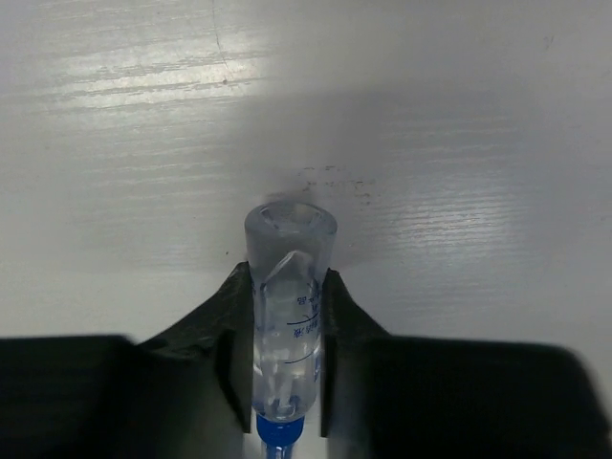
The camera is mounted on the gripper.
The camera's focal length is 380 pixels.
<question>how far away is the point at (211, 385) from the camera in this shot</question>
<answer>About 86 mm.</answer>
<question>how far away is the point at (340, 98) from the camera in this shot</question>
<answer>About 124 mm.</answer>
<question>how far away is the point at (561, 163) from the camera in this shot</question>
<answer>About 136 mm.</answer>
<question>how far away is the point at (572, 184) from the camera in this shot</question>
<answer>About 140 mm.</answer>
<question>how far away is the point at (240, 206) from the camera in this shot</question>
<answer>About 140 mm.</answer>
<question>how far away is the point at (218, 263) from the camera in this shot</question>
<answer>About 151 mm.</answer>
